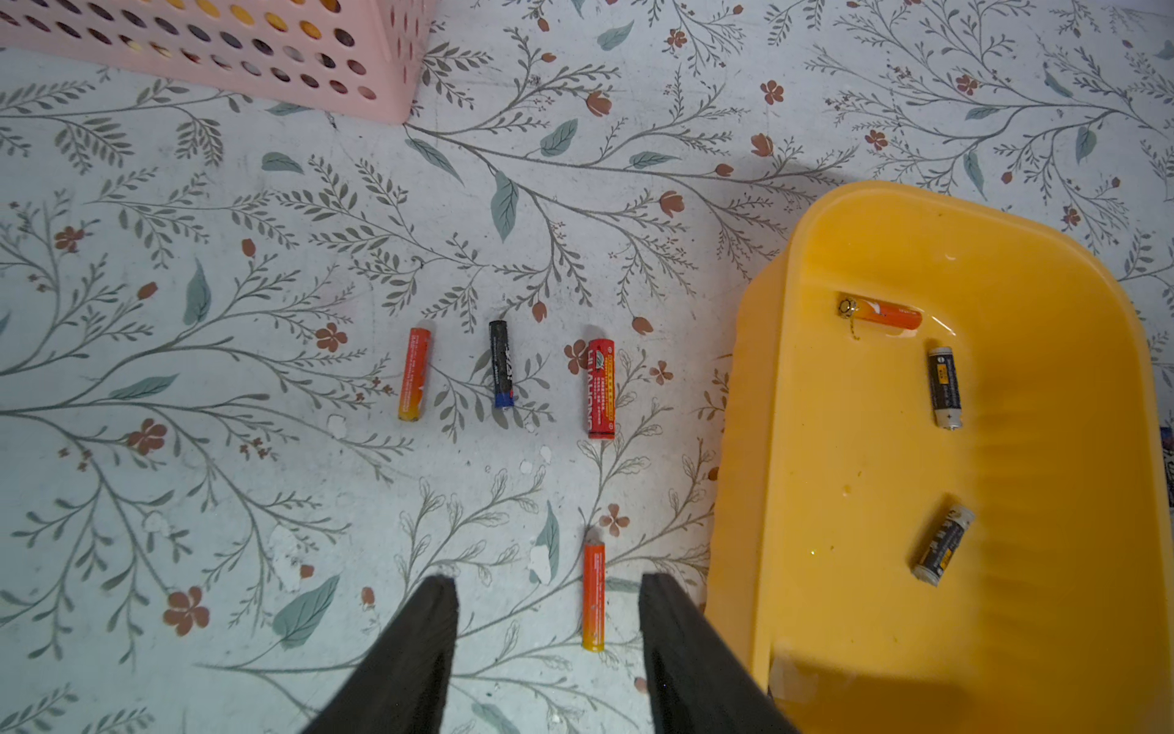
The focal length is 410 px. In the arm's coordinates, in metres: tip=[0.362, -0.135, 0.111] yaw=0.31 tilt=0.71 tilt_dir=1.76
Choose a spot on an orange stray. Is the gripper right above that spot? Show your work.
Orange stray: pixel (594, 597)
Where the gripper would land: (538, 528)
Offset right in the image ≈ 0.026 m
Offset up in the image ≈ -0.028 m
Image right, in the arm's axes = (cos(yaw), sin(yaw)) = (cos(0.31), sin(0.31)) = (0.952, 0.305)
Image up, in the arm's axes = (-sin(yaw), cos(yaw)) = (-0.305, 0.952)
Move = offset right × image right + offset up × image up = 0.026 × (0.952, 0.305) + (-0.028) × (-0.305, 0.952) = (0.033, -0.019) m
Target = tip + move = (0.362, -0.135) + (0.033, -0.019) = (0.395, -0.154) m
Length of the move = √(0.033² + (-0.019)²) = 0.038 m
Lined up (within 0.02 m)? 0.038 ≥ 0.02, so no
